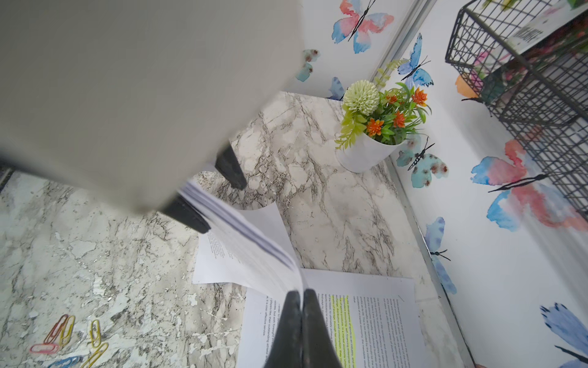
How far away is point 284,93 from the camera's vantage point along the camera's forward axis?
56.0cm

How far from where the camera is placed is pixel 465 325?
375mm

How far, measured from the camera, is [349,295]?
0.346 m

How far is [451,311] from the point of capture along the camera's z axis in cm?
38.3

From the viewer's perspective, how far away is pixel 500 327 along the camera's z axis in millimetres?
329

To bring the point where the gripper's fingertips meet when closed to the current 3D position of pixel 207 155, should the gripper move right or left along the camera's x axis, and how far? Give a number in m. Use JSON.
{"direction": "left", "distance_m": 0.022}

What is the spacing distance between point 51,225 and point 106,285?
0.117 m

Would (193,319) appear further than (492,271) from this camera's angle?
No

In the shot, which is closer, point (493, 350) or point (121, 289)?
point (121, 289)

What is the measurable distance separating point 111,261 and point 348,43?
65.9 cm

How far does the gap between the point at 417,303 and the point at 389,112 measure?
324 millimetres

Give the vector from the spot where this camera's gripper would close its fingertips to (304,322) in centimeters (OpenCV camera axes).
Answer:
(0.3, -0.5, -2.3)

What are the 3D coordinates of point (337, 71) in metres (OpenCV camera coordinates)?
(0.124, -0.309, 0.615)

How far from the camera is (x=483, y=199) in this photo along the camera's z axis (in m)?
0.355

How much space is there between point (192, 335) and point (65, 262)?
192 mm

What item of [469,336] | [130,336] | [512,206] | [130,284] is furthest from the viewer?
[469,336]

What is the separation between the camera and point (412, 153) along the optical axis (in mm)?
490

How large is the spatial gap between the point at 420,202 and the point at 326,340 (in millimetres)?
487

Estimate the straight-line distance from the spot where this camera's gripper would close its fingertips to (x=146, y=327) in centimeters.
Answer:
28.2

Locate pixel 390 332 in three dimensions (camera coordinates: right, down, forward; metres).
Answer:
(0.154, 0.227, 0.334)

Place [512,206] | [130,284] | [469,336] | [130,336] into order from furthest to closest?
[469,336] → [512,206] → [130,284] → [130,336]

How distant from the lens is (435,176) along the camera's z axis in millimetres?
435

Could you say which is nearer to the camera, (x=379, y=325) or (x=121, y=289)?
(x=121, y=289)

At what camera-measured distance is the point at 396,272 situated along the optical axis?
0.388 m

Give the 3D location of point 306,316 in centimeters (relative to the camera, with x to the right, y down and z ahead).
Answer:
(0.4, 4.6, 7.6)

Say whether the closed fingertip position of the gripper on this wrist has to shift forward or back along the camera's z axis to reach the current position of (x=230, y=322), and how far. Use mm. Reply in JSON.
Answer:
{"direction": "forward", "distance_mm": 192}

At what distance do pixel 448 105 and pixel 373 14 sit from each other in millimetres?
280
